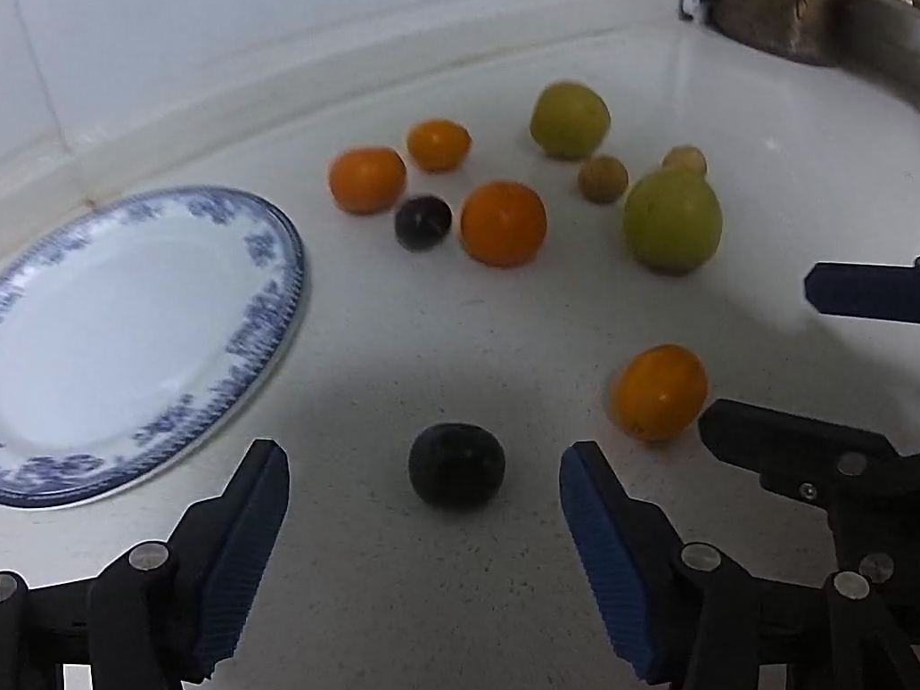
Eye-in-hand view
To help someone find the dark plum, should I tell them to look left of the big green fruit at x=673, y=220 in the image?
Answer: Yes.
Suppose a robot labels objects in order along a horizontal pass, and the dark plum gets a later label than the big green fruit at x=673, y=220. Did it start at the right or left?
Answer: Right.
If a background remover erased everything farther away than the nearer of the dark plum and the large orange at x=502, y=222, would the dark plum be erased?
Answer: No.
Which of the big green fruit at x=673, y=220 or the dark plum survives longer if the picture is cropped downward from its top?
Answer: The dark plum.
